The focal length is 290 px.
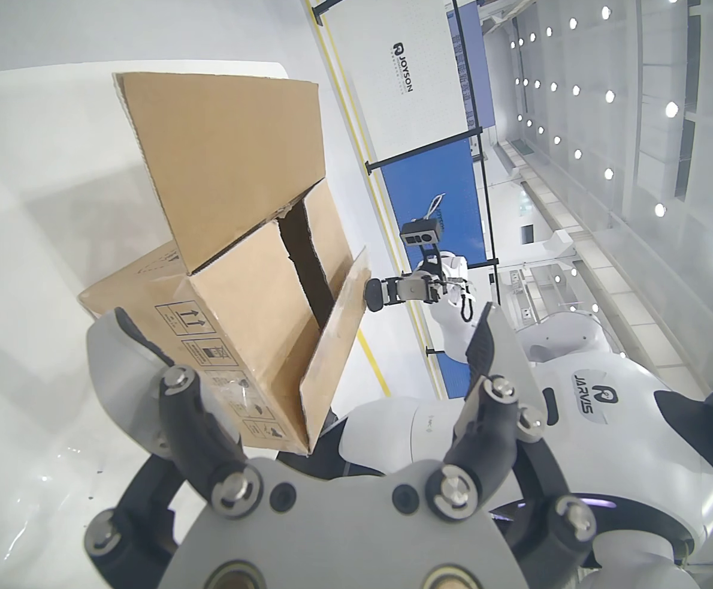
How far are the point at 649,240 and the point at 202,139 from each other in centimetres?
669.9

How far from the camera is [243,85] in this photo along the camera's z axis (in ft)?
0.720

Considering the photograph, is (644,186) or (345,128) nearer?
(345,128)

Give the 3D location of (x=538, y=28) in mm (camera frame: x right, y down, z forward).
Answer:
(3784, -5490, 5579)

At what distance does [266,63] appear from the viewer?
602 millimetres

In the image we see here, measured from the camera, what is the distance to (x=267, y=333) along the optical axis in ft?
0.883

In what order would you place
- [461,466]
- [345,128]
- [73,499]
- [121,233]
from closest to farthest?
[461,466] → [73,499] → [121,233] → [345,128]

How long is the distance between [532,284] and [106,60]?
6.922 meters

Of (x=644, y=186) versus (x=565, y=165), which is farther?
(x=565, y=165)

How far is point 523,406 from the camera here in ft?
0.271

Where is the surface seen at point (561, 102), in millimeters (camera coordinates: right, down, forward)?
(4227, -3947, 5744)

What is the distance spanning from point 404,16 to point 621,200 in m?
5.214

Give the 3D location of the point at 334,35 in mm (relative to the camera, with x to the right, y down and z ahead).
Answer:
(-197, -2305, 2451)

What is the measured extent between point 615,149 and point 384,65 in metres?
4.886

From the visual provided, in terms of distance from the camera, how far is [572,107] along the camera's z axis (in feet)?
18.058

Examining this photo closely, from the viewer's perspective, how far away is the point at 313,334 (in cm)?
34.6

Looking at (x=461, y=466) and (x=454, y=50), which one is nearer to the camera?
(x=461, y=466)

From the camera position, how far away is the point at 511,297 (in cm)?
601.0

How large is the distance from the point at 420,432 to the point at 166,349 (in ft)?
1.644

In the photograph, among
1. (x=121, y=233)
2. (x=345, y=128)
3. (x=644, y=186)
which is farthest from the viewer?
(x=644, y=186)

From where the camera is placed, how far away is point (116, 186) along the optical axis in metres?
0.300

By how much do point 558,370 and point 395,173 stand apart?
9.635ft

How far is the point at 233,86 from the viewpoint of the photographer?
20.9 cm
